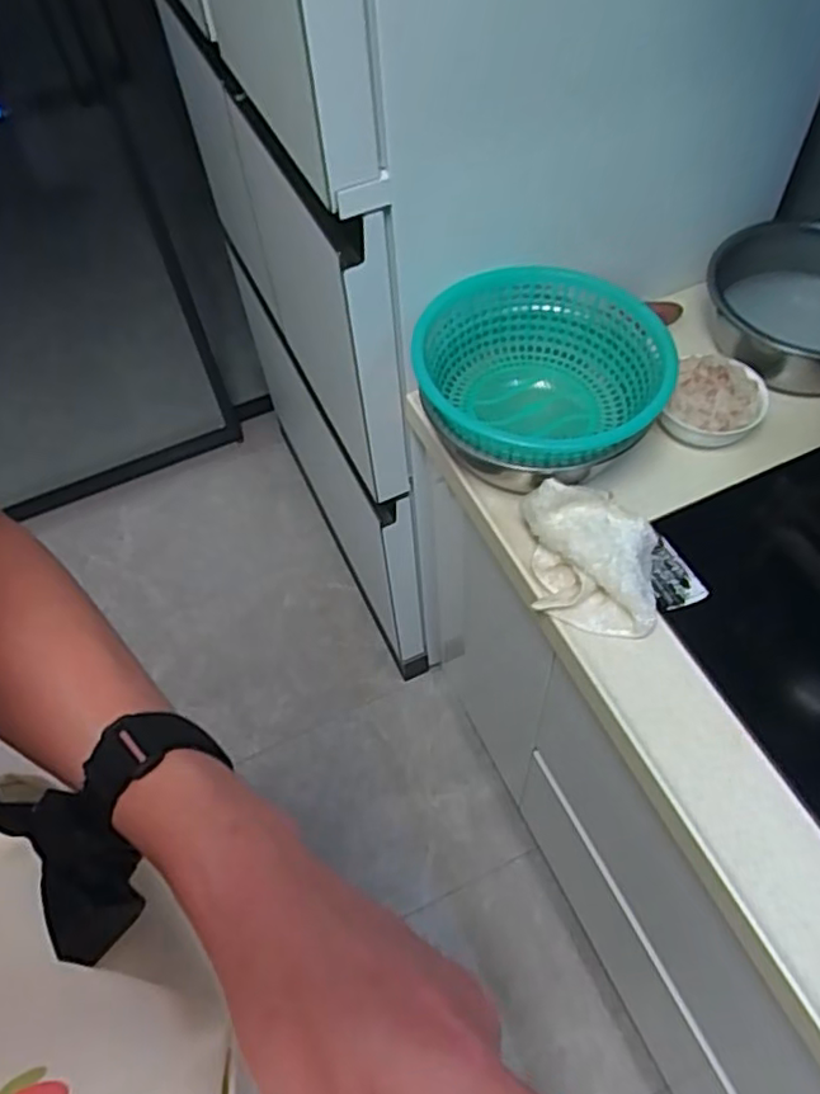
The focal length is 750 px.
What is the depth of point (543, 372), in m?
0.736
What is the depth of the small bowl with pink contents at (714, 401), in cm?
82.0
